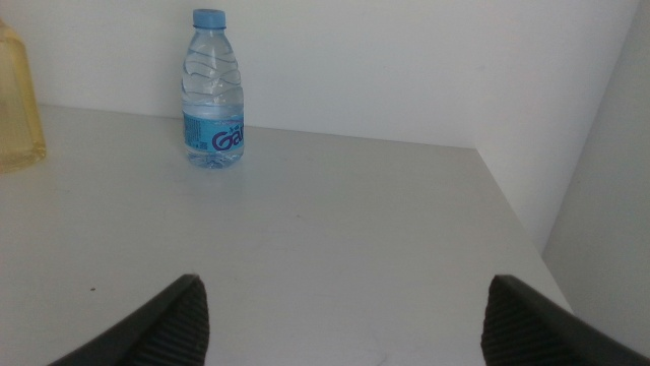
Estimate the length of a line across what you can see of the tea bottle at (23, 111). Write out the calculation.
Physical size: about 12.8 cm
Edge pixels: (23, 44), (23, 168)
Size in pixels = 168 - 44 = 124 px
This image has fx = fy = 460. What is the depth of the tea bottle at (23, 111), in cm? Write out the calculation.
Distance from the camera = focal length * physical size / size in pixels = 460 * 12.8 / 124 = 47.5 cm
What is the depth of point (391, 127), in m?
0.645
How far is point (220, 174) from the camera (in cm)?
51.6
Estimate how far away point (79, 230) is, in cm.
39.6
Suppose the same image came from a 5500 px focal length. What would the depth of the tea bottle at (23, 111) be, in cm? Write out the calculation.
Distance from the camera = focal length * physical size / size in pixels = 5500 * 12.8 / 124 = 567.7 cm
